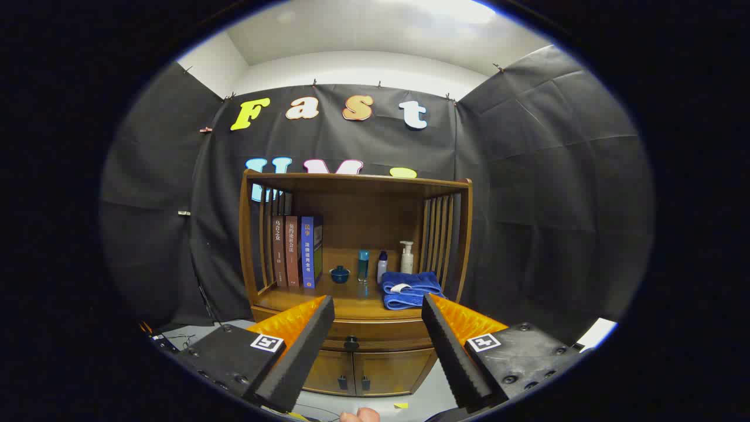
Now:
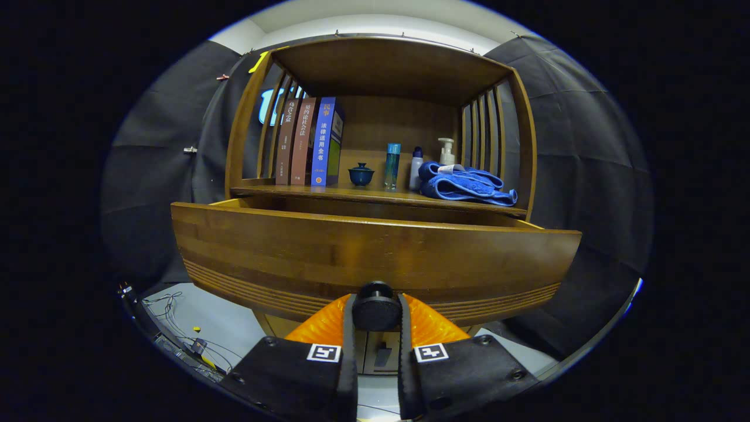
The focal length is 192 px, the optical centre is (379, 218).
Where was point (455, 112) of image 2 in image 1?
[419, 204]
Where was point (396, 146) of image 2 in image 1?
[365, 254]
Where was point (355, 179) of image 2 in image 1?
[335, 279]
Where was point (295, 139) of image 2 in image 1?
[286, 254]
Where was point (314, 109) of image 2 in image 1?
[297, 228]
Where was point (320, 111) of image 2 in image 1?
[302, 230]
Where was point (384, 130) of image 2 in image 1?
[357, 229]
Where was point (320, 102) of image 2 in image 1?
[301, 221]
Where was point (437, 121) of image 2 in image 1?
[402, 216]
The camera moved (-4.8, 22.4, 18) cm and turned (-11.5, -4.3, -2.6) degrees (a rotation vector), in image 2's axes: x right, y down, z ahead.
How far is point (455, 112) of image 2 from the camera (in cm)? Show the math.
Match in image 1: (419, 204)
Lens distortion: too large to triangulate
Estimated depth ~ 54.2 cm
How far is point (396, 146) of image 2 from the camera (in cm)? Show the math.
Match in image 1: (365, 254)
Lens distortion: too large to triangulate
Estimated depth ~ 48.2 cm
